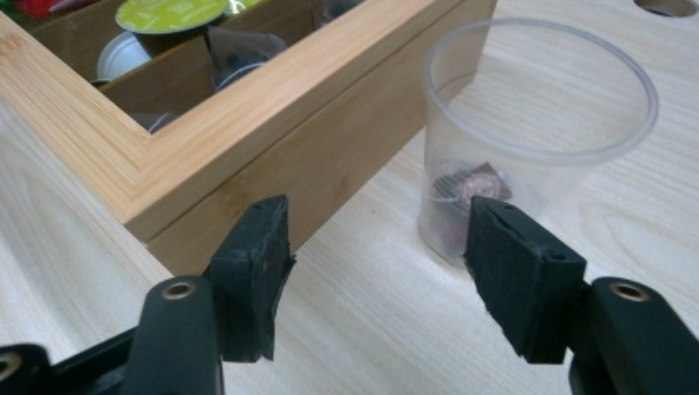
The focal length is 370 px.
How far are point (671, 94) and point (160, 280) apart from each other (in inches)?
13.51

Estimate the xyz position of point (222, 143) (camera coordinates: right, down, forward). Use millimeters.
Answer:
(-39, -17, 112)

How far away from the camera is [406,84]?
18.6cm

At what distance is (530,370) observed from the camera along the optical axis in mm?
153

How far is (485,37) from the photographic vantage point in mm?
138

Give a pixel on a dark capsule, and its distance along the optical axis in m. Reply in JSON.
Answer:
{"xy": [476, 186], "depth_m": 0.127}

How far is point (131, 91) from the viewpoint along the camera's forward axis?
15.6 cm

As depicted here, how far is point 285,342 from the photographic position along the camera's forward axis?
0.161 metres

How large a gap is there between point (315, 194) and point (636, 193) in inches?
7.08

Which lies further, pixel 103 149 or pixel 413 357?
pixel 413 357

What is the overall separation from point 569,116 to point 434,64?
0.061 metres

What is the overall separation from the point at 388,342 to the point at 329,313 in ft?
0.096

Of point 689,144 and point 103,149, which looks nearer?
point 103,149

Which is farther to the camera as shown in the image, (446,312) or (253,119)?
(446,312)

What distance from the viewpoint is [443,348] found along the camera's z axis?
0.159 m

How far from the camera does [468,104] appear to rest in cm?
15.8

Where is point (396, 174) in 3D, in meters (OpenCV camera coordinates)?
(0.027, -0.013, 0.215)

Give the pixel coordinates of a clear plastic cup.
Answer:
(537, 139)

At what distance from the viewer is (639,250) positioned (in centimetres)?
18.4
